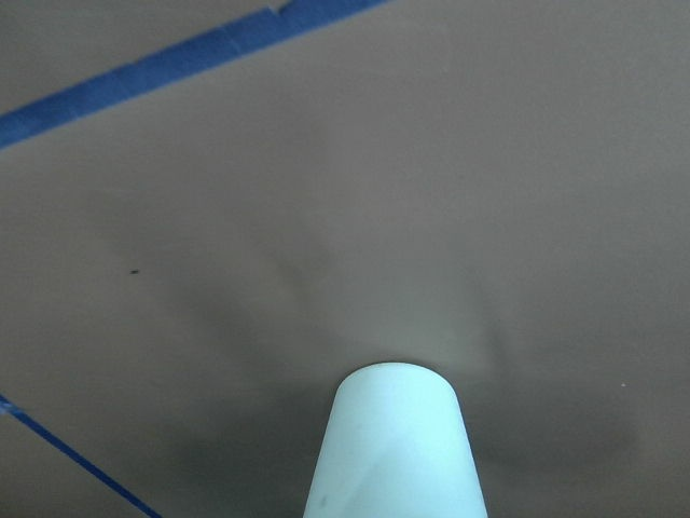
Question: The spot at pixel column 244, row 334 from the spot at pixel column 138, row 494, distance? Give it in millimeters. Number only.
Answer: 199

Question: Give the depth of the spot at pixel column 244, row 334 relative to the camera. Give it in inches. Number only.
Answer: 9

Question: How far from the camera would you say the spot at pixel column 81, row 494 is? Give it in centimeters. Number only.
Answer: 35

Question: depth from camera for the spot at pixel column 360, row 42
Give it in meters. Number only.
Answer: 0.14

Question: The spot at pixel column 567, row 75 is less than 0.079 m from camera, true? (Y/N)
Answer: N.

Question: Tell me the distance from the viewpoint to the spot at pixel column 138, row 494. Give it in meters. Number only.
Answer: 0.34

